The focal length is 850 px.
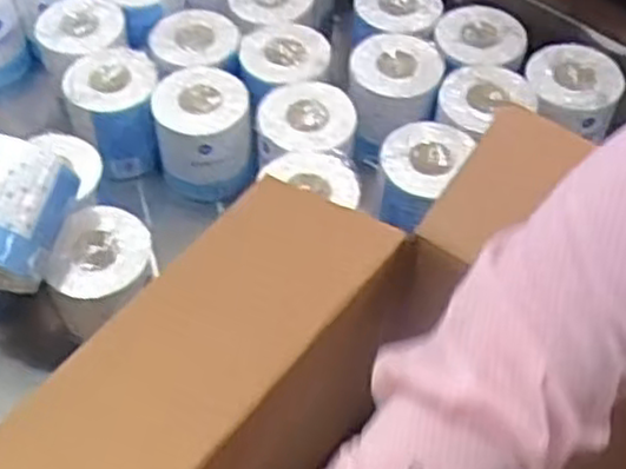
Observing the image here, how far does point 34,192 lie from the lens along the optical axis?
2.276 feet

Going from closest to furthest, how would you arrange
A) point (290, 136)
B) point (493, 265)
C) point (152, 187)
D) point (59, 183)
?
point (493, 265) → point (59, 183) → point (290, 136) → point (152, 187)

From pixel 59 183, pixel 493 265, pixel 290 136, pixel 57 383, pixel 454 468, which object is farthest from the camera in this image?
pixel 290 136

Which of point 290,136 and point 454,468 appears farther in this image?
point 290,136

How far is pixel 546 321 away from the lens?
332 millimetres

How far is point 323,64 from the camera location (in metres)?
0.946

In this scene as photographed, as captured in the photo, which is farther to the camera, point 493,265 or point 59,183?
point 59,183

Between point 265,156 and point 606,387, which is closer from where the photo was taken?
point 606,387

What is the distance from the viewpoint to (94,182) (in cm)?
83.0

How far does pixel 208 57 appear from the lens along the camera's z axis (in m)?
0.946

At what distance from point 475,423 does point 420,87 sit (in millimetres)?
663

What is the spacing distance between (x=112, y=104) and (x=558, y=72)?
1.666 feet

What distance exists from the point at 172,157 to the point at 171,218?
3.99 inches

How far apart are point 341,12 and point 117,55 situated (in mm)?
415

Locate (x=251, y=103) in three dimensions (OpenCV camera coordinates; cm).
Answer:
(-6.5, -14.0, 90.1)

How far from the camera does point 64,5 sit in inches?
38.00

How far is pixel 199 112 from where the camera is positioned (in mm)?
882

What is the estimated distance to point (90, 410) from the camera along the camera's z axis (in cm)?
43.5

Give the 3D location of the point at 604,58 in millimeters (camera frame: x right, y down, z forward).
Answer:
(335, -203, 996)

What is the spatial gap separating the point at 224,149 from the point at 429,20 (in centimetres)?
31.9

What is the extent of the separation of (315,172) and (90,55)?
1.008 ft

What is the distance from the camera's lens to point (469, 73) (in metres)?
0.957

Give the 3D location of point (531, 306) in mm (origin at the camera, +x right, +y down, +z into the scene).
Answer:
(85, 28, 337)
